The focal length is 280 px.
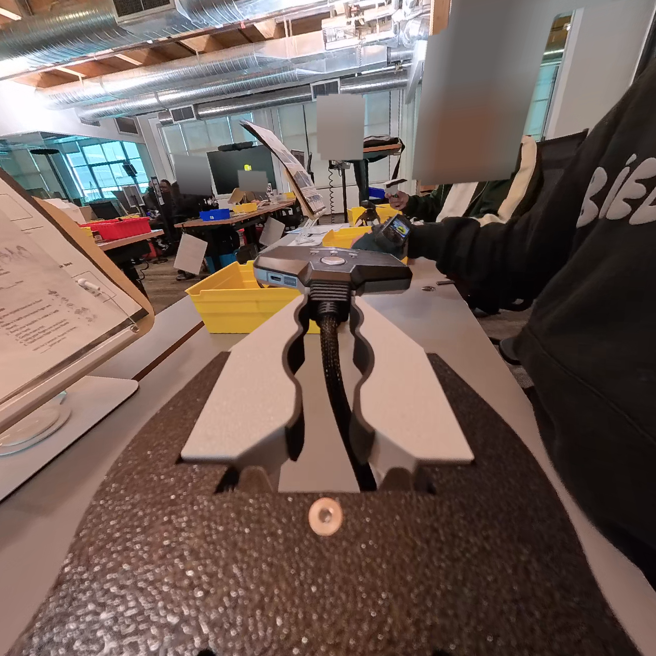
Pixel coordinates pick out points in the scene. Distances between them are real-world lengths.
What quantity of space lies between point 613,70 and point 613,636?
14.976ft

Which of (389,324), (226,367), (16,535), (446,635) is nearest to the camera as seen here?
(446,635)

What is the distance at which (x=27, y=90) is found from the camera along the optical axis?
16.247ft

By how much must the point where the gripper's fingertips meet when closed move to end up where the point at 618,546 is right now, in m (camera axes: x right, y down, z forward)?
(0.218, 0.178, 0.054)

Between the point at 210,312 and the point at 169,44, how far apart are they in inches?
244.74

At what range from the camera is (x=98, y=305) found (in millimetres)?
383

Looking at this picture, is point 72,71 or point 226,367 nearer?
point 226,367

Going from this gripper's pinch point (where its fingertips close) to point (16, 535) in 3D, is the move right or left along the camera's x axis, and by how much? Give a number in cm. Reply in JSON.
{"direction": "left", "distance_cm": 29.4}

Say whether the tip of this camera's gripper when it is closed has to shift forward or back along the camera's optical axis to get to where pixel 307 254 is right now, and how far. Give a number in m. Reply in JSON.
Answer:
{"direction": "forward", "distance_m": 0.026}

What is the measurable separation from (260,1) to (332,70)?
263.7cm

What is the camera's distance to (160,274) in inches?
157.42

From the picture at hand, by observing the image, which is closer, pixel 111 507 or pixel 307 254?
pixel 111 507

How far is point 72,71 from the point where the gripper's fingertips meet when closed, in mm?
7583

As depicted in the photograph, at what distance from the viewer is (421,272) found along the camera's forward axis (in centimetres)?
81.0

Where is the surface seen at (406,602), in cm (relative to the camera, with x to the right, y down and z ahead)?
(1.2, 4.0, 4.1)

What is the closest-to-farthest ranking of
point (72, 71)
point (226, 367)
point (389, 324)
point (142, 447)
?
point (142, 447)
point (226, 367)
point (389, 324)
point (72, 71)

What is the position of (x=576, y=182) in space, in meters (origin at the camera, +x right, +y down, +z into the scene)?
(0.312, -0.183, 0.346)

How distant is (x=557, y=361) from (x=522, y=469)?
27.9 cm

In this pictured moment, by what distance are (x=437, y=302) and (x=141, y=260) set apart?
18.748 ft

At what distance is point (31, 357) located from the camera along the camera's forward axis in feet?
0.969

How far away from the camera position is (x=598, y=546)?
209 millimetres

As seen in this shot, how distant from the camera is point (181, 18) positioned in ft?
9.151

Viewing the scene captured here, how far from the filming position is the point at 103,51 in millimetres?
3221

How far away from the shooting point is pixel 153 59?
15.697ft

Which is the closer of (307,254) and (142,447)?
(142,447)

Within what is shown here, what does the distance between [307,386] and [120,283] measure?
1.093ft

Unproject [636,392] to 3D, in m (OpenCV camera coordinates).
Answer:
(0.223, 0.046, 0.199)
